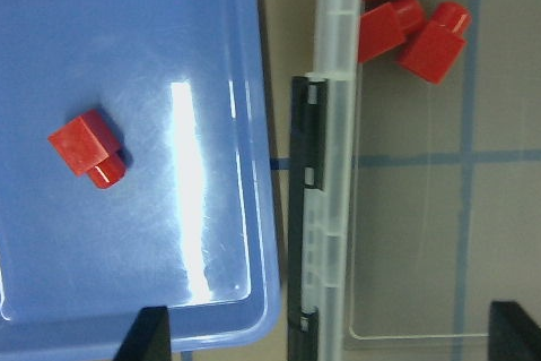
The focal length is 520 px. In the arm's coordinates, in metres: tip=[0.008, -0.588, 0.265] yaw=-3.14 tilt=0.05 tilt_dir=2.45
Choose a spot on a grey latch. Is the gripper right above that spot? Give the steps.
Grey latch: pixel (299, 189)
Spot straight below the gripper: (302, 208)
Offset right in the picture ≈ -0.001 m
Offset up in the picture ≈ 0.009 m
Picture right, in the arm's axes = (cos(yaw), sin(yaw)) = (cos(-3.14), sin(-3.14)) = (-1.000, -0.002)
Picture up, in the arm's axes = (-sin(yaw), cos(yaw)) = (0.002, -1.000)
Move = offset right * picture right + offset up * picture up = -0.001 * (-1.000, -0.002) + 0.009 * (0.002, -1.000) = (0.001, -0.009) m
Goal = tip + move = (0.008, -0.588) + (0.001, -0.009) = (0.009, -0.597) m
Distance to move = sqrt(0.001^2 + (-0.009)^2) = 0.009 m
Lined up (within 0.02 m)? 0.009 < 0.02, so yes
